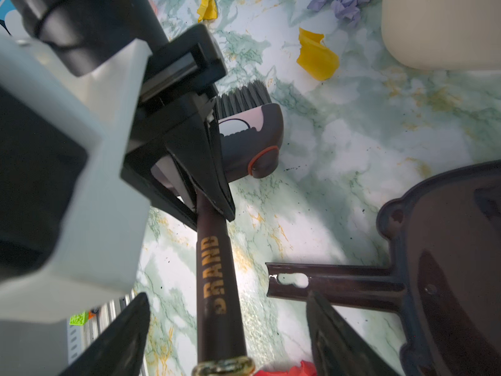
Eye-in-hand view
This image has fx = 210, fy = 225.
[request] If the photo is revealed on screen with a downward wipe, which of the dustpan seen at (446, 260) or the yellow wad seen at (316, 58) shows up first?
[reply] the yellow wad
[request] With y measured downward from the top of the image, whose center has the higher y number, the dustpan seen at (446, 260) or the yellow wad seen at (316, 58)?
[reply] the dustpan
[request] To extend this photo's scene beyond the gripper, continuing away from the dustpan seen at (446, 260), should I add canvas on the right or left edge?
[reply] left
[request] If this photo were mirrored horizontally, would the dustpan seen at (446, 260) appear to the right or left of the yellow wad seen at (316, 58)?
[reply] left
